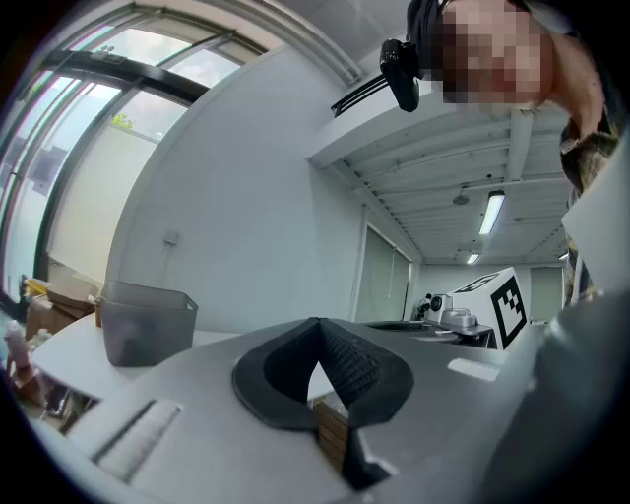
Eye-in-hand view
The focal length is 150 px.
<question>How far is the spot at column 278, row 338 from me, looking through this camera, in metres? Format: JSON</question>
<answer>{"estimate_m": 0.078}</answer>
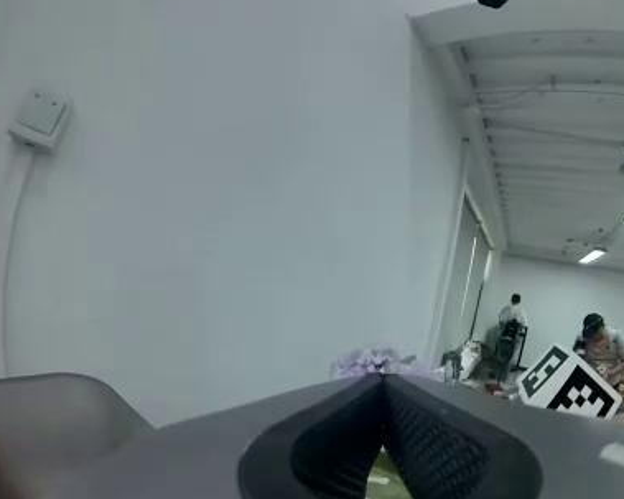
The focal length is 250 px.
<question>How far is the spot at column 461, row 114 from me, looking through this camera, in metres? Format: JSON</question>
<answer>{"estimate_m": 1.484}</answer>
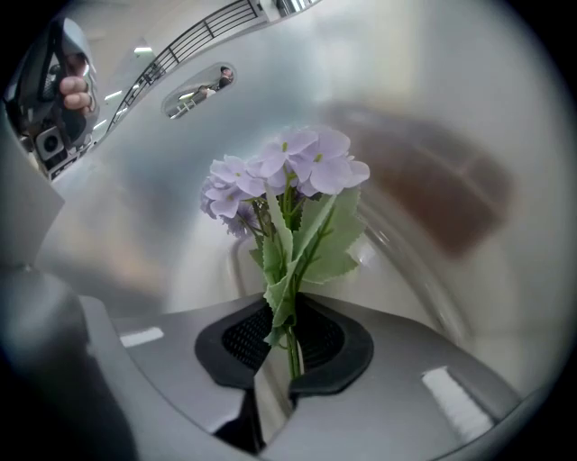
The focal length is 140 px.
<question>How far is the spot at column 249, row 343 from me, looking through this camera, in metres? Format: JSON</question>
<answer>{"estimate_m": 0.067}</answer>
